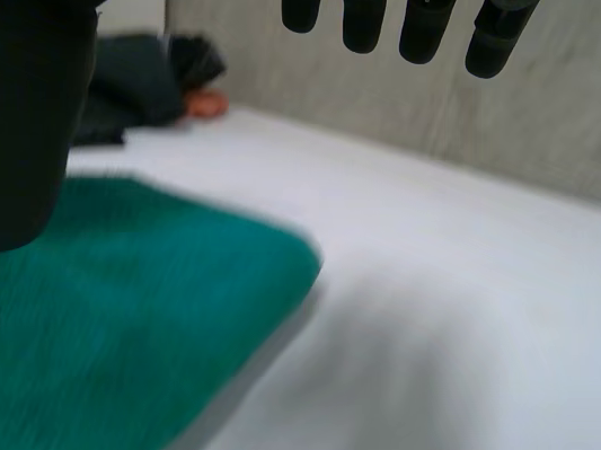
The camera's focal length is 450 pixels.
camera distance: the point at [239, 171] less than the point at [555, 318]? Write 1 for yes and 0 for no.
0
How far does the point at [345, 343] lie from the point of view of this shot, in centimeters?
about 24.3 centimetres
From the camera's point of view, is the point at [389, 81] more than 100 centimetres away? Write 1 for yes and 0 for no.
0
Tell me which of the point at [560, 287] and the point at [586, 164] is more distant from the lens.
the point at [586, 164]
What's the camera's distance to the point at [195, 182], in centimeters?
about 42.9 centimetres
Distance of the point at [586, 164] relative to the point at [239, 171], in centimeters?
about 43.0 centimetres
